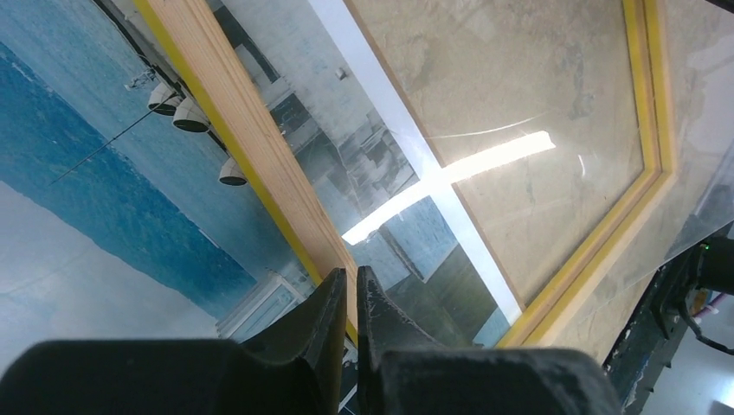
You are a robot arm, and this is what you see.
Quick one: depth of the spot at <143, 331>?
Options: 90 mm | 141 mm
141 mm
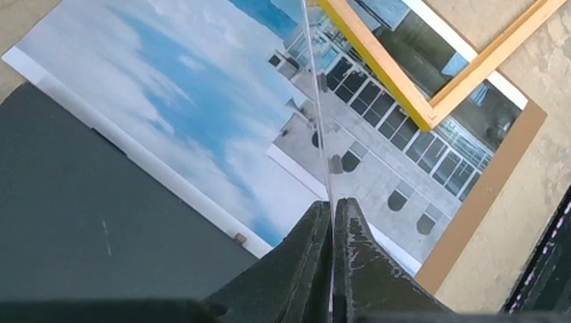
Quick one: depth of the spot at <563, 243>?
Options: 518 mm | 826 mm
518 mm
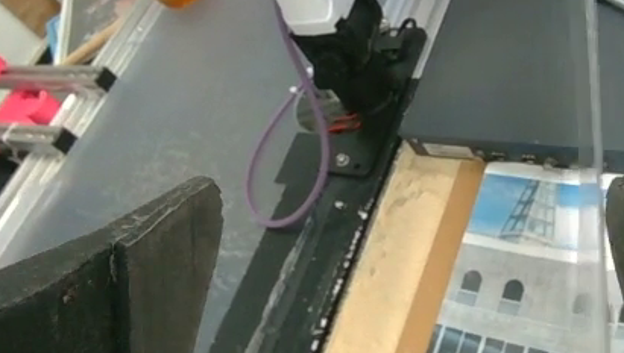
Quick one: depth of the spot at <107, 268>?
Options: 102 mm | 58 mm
102 mm
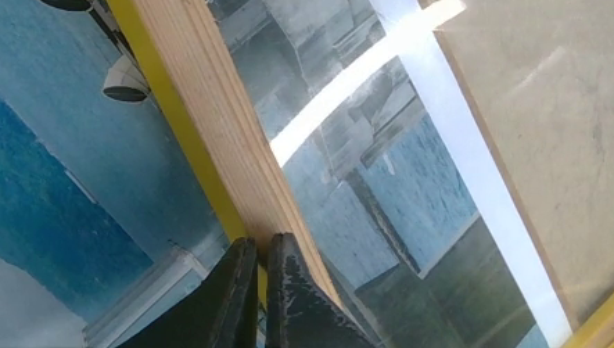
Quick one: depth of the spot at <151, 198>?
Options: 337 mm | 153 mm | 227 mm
153 mm
